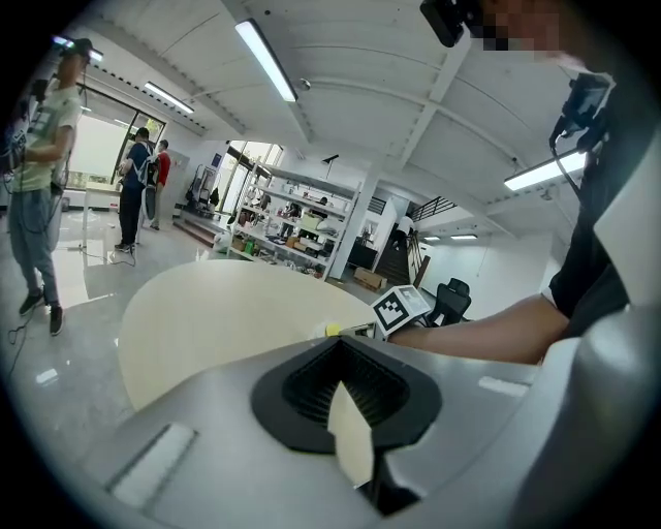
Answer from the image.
Is the spot at 281,177 in front of the spot at 465,285, as seen from the camera? Nope.
For my depth test, please say which of the spot at 374,280 and the spot at 300,297 is the farther object. spot at 374,280
Less than 0.8 meters from the camera: is that where the spot at 388,123 is? Nope.
